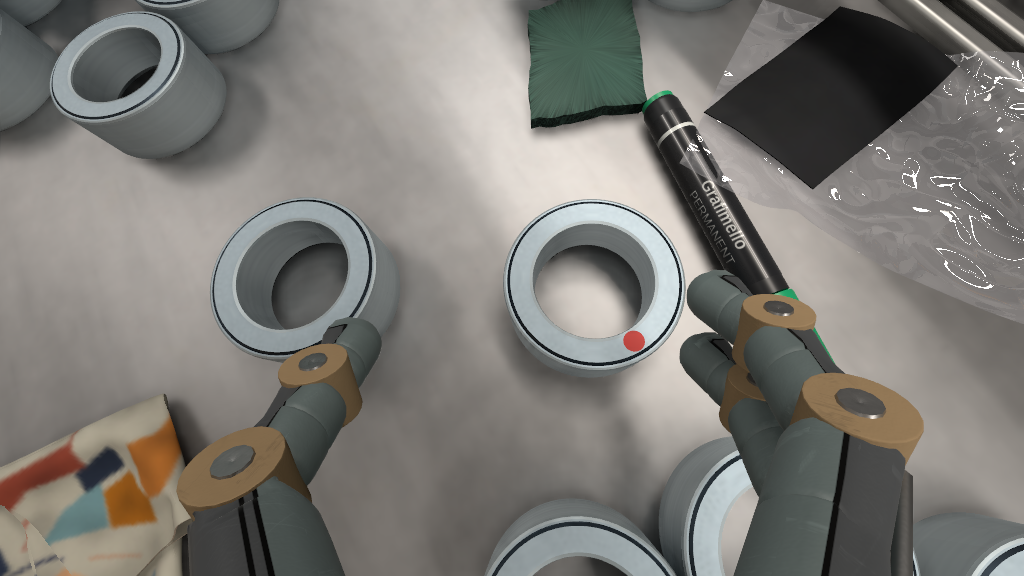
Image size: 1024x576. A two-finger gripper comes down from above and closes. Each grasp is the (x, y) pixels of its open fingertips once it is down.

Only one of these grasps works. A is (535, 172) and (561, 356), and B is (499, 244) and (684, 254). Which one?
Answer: B

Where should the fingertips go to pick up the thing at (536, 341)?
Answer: [[489, 259], [693, 331]]

